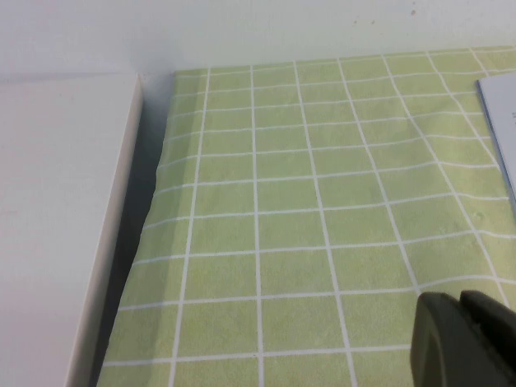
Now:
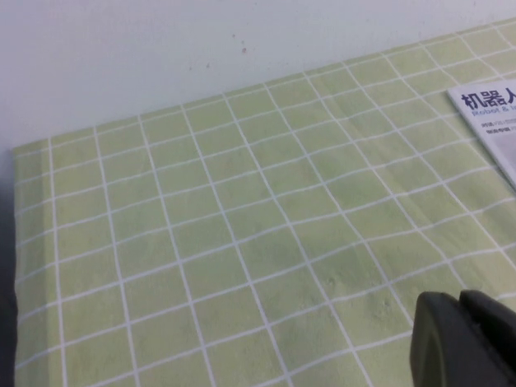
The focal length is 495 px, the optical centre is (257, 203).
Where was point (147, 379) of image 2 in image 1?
[268, 259]
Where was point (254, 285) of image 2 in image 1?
[391, 206]
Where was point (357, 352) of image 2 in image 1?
[500, 282]
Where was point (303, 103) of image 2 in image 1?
[466, 71]
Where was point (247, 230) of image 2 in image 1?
[389, 163]
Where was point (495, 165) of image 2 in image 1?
out of view
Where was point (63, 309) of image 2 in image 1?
[198, 190]
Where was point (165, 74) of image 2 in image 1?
[329, 22]
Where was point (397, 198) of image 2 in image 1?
out of view
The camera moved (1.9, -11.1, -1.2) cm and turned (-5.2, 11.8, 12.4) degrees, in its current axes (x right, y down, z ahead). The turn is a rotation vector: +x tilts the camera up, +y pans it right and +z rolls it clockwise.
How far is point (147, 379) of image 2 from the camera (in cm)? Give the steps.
Match in image 1: (268, 259)
Lens distortion: small
Without the rotation = (268, 259) rotated by (5.2, -11.8, -12.4) degrees = (173, 222)
Shift in y = 222 − 379 = -157 px
Pixels from centre = 222 − 203 = 19 px
Depth = (focal length × move down − pixels from centre × move ahead) / shift = (495 × (-11.1) − 19 × (-1.2)) / (-157) = (-5494.5 − (-22.8)) / (-157) = -5471.7 / (-157) = 34.9 cm
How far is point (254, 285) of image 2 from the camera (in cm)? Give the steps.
Match in image 1: (391, 206)
Lens distortion: small
Without the rotation = (391, 206) rotated by (5.2, -11.8, -12.4) degrees = (280, 145)
Shift in y = 145 − 285 = -140 px
Pixels from centre = 145 − 203 = -58 px
Depth = (focal length × move down − pixels from centre × move ahead) / shift = (495 × (-11.1) − (-58) × (-1.2)) / (-140) = (-5494.5 − 69.6) / (-140) = -5564.1 / (-140) = 39.7 cm
